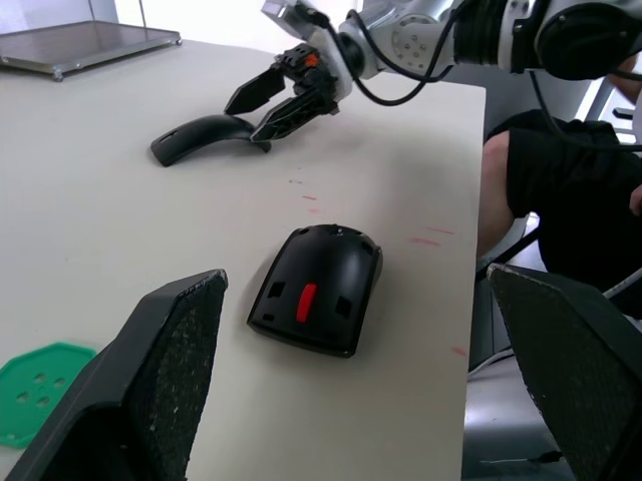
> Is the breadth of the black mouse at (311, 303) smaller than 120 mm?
Yes
